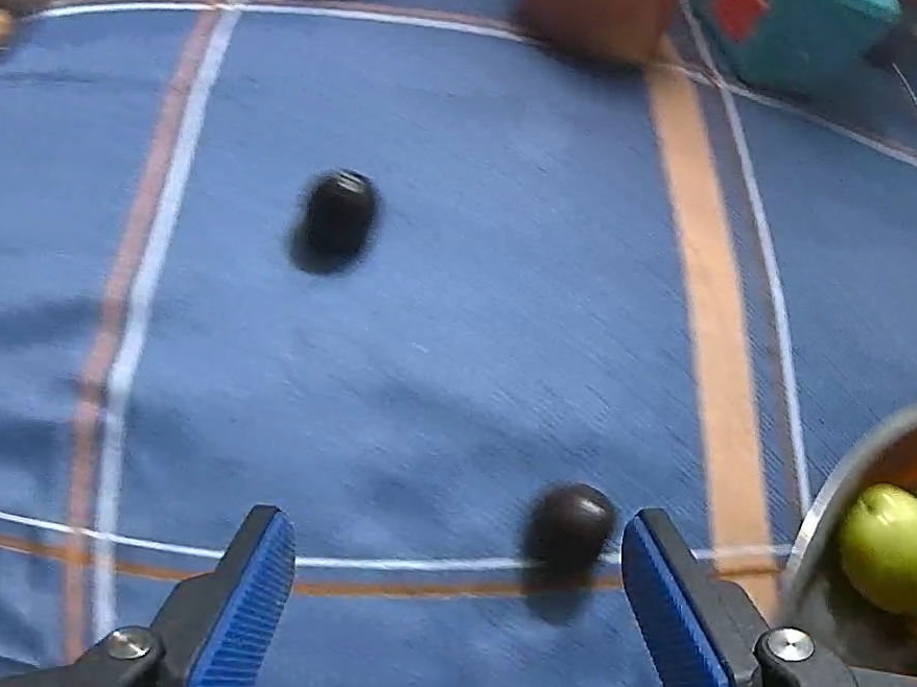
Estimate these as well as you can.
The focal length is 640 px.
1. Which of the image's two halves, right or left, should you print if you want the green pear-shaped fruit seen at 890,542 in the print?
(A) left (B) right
B
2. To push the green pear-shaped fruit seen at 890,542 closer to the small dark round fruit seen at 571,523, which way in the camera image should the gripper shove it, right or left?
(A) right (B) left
B
